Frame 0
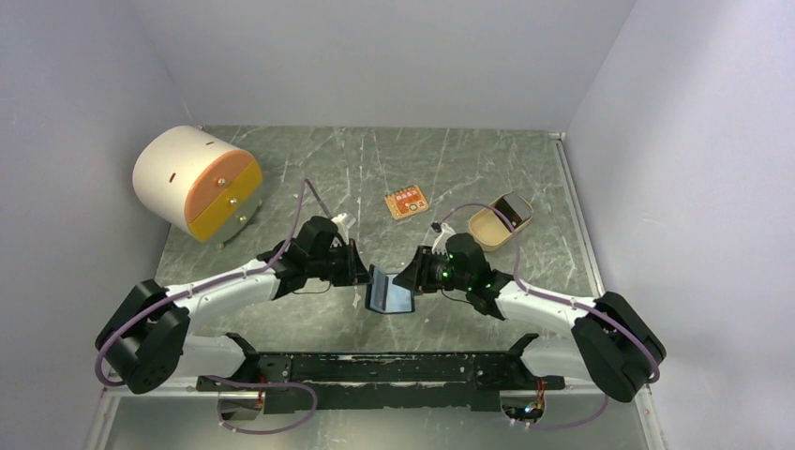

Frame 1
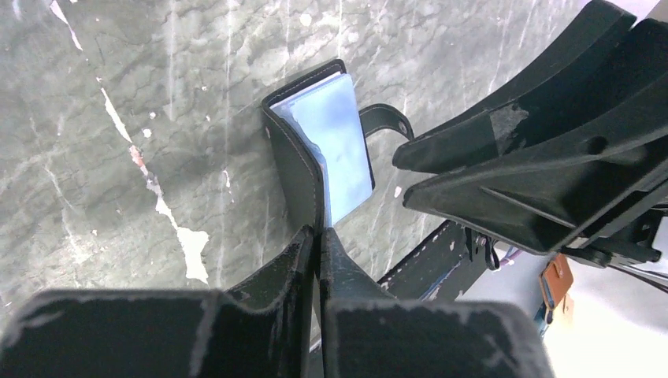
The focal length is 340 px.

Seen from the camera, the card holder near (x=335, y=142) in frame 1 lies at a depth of 9.0 in.
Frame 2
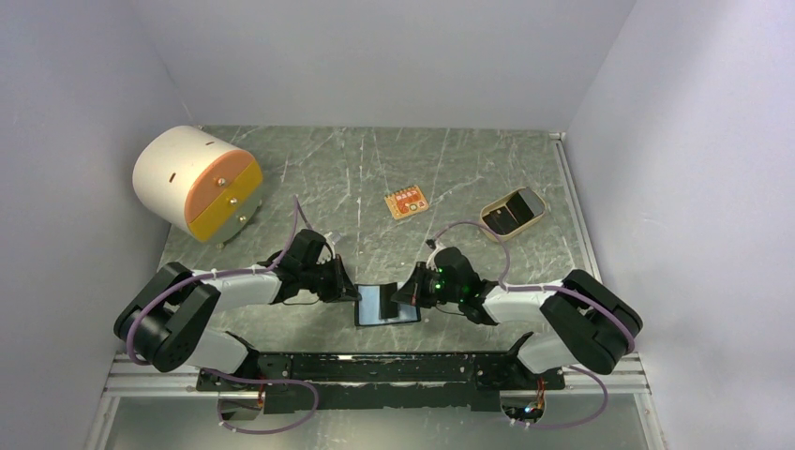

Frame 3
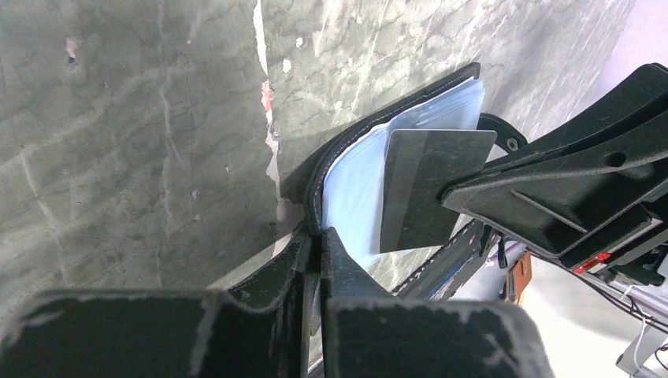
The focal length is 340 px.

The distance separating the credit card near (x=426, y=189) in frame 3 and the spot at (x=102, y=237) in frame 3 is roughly 5.8 in.
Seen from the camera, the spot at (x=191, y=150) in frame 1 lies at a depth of 7.0 in.
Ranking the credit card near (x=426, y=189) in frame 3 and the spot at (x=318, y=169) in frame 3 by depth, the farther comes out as the credit card near (x=426, y=189) in frame 3.
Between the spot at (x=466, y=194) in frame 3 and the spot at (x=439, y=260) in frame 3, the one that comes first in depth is the spot at (x=466, y=194) in frame 3.
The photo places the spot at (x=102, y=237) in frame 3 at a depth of 3.8 in.
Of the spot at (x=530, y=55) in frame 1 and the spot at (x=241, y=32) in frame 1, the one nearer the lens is the spot at (x=241, y=32) in frame 1.
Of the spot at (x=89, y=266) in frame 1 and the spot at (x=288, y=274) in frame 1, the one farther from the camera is the spot at (x=89, y=266) in frame 1.
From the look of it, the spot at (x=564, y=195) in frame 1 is 6.4 in from the camera.
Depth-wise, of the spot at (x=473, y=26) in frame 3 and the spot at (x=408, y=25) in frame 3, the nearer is the spot at (x=408, y=25) in frame 3.
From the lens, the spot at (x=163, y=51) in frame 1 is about 6.3 in away.
